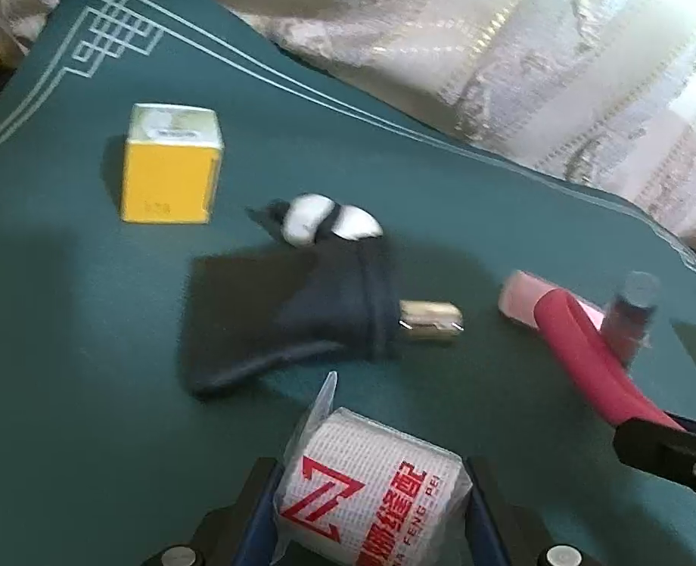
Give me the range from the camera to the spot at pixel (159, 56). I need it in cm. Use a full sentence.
From the look of it, the spot at pixel (159, 56) is 34.2 centimeters from the camera.
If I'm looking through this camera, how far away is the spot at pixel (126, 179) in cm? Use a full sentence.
Relative to the camera, the spot at pixel (126, 179) sits at a depth of 19.9 centimeters.
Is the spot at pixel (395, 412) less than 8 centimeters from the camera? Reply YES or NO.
NO
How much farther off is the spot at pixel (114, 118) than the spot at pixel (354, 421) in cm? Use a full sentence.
From the viewpoint, the spot at pixel (114, 118) is farther than the spot at pixel (354, 421) by approximately 18.0 centimeters.
